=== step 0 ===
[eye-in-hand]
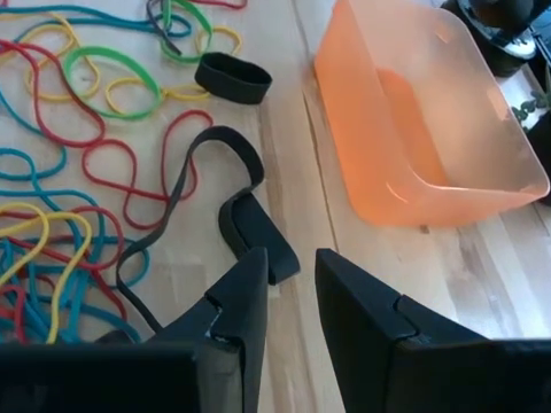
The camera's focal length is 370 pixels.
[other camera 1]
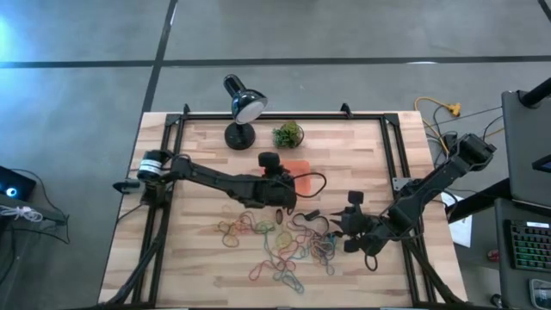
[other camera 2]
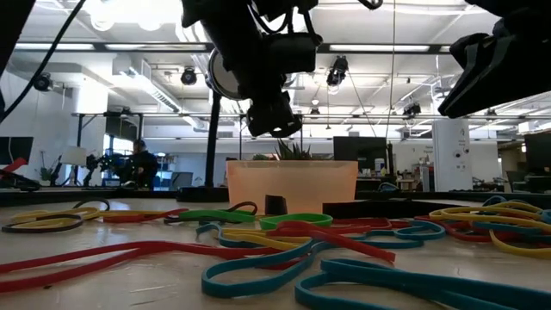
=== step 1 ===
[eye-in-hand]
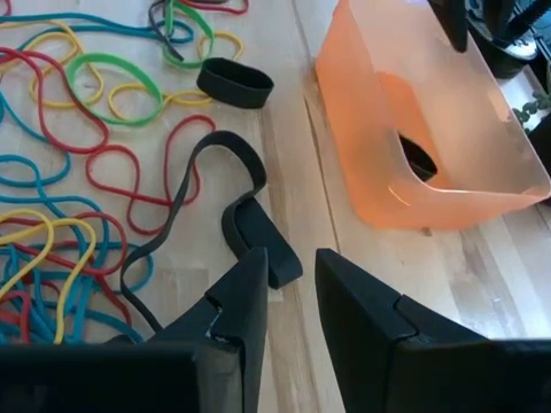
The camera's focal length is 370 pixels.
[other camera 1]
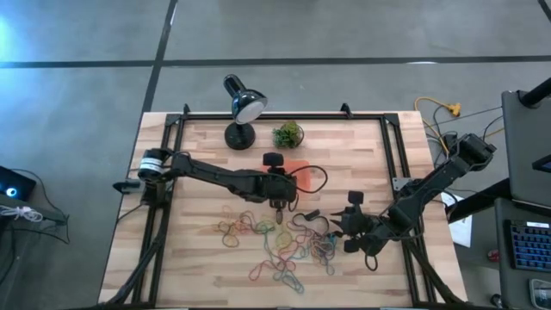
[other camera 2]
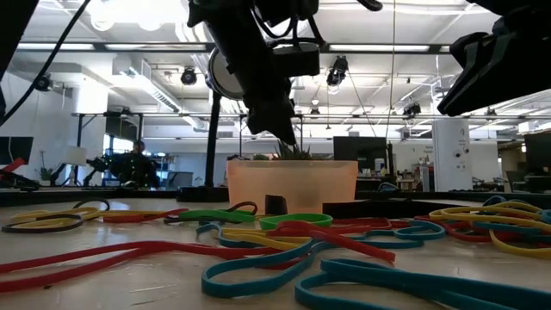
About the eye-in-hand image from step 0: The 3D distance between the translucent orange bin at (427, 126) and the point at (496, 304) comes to 0.164 metres.
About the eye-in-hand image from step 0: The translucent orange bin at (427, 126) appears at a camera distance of 0.350 metres.
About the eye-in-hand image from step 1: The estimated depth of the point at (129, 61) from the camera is 0.253 metres.
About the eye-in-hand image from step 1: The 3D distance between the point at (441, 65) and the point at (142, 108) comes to 0.269 metres.
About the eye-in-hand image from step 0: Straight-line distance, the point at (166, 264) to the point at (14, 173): 0.094 metres.
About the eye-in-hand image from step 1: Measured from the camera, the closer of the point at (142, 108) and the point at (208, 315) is the point at (208, 315).
